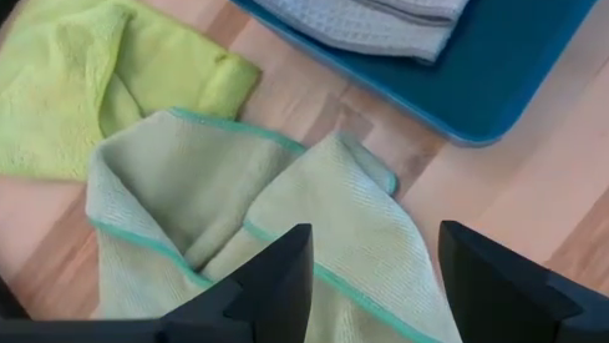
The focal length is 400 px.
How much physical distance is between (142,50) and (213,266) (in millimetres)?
188

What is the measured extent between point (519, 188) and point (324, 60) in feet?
0.498

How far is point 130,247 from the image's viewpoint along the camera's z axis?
0.913 feet

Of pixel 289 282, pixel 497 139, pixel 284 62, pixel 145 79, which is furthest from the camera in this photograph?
pixel 145 79

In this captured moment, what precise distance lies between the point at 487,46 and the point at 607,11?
0.070 meters

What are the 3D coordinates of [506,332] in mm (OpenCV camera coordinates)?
(36, 29, 69)

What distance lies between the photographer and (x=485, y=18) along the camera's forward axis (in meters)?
0.250

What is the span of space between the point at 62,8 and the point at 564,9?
1.327ft

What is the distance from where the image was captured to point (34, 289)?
13.70 inches

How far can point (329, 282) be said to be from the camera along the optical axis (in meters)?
0.237

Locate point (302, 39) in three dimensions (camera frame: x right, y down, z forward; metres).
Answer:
(-0.001, -0.090, 0.274)

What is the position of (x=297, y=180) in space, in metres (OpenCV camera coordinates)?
(-0.004, 0.005, 0.237)

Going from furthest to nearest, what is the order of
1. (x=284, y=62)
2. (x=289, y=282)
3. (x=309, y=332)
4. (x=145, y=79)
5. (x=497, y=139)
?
(x=145, y=79) > (x=284, y=62) > (x=309, y=332) > (x=497, y=139) > (x=289, y=282)

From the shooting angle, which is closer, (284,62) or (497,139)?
(497,139)

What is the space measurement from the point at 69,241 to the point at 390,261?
0.874ft

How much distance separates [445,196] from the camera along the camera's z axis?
0.801 ft

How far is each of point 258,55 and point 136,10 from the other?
0.125 m

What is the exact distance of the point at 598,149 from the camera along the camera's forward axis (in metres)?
0.218

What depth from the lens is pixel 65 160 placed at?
0.338 m

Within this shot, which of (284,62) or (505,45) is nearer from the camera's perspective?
(505,45)

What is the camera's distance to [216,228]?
0.912ft

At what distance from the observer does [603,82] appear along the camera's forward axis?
22.1 cm
